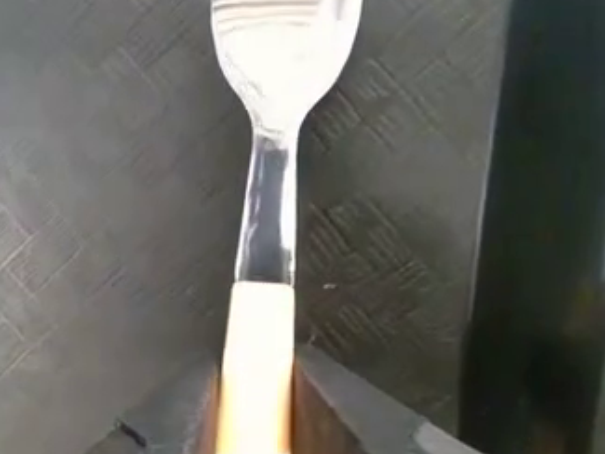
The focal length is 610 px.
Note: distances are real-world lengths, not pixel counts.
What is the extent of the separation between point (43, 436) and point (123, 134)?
64 millimetres

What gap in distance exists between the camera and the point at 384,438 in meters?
0.07

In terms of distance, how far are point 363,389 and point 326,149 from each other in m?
0.05

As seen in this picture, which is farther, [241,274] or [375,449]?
[241,274]

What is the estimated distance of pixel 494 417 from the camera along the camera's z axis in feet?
0.36

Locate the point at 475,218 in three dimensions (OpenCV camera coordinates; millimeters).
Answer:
(30, -1, 113)

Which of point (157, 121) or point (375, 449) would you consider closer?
point (375, 449)

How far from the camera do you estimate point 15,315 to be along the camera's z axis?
0.11 meters

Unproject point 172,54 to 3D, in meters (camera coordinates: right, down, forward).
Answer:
(-0.024, -0.032, 0.111)

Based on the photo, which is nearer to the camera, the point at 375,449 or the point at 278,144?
the point at 375,449

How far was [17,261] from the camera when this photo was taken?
11.3 centimetres

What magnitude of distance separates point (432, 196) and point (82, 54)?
6.9cm

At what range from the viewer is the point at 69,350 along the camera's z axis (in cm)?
11.4

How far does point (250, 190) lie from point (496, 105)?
0.04 meters

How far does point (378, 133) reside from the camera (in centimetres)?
11.4

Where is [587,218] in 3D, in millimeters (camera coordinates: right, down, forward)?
(42, -1, 99)

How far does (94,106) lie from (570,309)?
8.8 centimetres

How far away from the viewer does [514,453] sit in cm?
10.7

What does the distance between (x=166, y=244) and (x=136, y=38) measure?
0.127ft

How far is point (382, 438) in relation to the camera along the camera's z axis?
72 mm

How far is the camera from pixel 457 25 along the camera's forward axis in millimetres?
110
